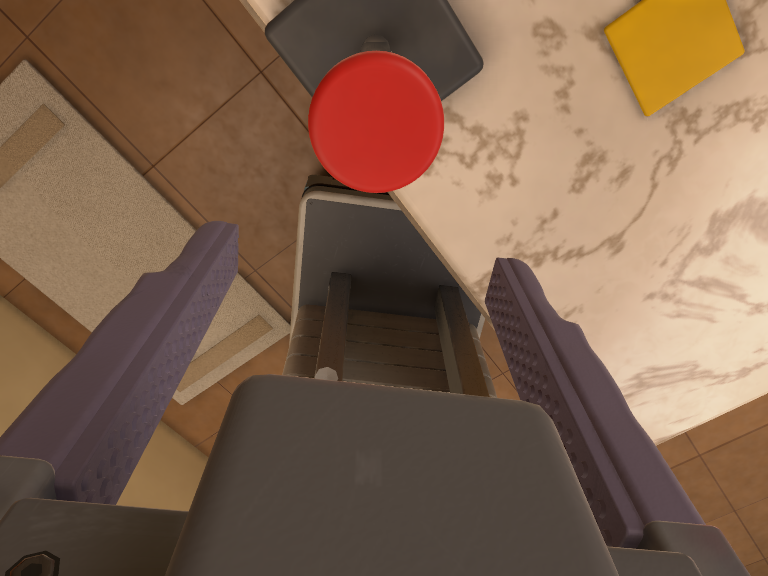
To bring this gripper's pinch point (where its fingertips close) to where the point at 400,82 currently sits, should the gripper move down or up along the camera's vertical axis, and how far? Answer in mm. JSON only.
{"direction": "up", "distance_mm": 66}

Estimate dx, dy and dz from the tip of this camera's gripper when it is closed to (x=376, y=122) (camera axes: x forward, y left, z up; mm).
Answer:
(27, -3, 54)

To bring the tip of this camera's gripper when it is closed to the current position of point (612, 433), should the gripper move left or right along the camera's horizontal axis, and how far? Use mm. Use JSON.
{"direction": "right", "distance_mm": 48}

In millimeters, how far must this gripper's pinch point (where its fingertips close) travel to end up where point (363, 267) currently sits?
1257

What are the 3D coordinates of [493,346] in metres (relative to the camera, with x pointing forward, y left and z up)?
(1.826, -0.382, -0.204)

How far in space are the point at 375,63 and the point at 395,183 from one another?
44 millimetres

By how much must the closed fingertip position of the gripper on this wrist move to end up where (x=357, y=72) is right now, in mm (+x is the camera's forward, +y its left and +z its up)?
(18, 4, 69)

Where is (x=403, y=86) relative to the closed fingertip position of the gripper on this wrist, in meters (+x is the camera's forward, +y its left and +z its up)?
(0.021, -0.013, 0.065)

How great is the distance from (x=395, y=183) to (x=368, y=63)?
0.147 feet

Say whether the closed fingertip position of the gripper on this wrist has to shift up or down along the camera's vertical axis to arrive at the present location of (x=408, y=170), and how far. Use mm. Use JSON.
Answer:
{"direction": "up", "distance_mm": 38}

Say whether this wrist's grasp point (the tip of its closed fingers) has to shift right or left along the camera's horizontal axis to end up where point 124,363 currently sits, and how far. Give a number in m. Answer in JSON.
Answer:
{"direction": "left", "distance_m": 0.042}

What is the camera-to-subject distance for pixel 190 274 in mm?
128

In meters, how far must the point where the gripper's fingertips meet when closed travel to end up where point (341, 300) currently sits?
1.137

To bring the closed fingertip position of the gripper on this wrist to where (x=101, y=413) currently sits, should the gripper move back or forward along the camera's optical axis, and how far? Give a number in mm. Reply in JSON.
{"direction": "back", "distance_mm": 83}

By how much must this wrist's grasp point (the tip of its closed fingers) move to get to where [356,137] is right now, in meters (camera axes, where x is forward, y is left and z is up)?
(0.029, 0.005, 0.049)

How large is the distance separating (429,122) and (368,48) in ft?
0.664

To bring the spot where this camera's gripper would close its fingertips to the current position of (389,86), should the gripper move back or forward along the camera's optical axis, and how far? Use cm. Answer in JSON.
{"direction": "forward", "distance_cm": 2.1}

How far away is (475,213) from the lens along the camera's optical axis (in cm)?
63.1

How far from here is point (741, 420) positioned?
2011mm

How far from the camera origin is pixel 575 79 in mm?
560
